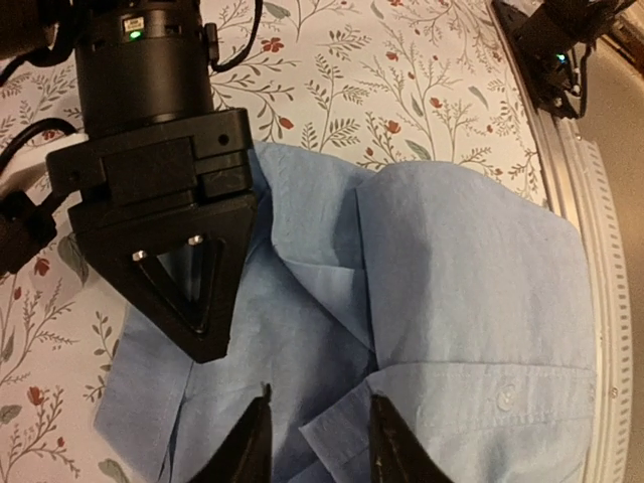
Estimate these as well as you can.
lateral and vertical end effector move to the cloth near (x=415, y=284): Right 0.042 m, up 0.005 m
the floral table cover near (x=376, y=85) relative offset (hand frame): Right 0.045 m, up 0.088 m, forward 0.217 m
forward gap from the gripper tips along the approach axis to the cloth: 0.062 m
